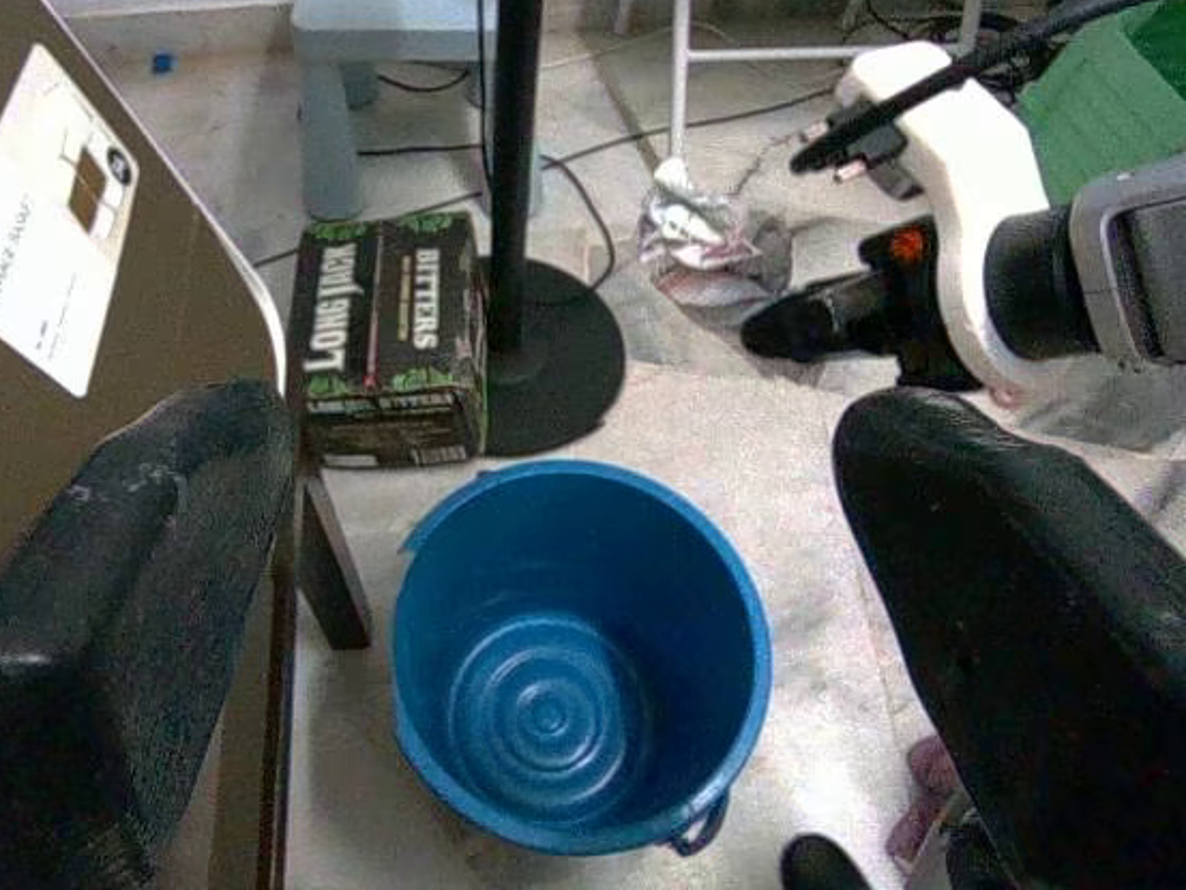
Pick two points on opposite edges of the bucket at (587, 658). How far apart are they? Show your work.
Real size: about 25.9 cm
Endpoints: (393, 658), (768, 658)
Size in pixels = 768 - 393 = 375 px
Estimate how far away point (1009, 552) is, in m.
0.069
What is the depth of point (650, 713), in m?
0.770
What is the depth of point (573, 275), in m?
1.100
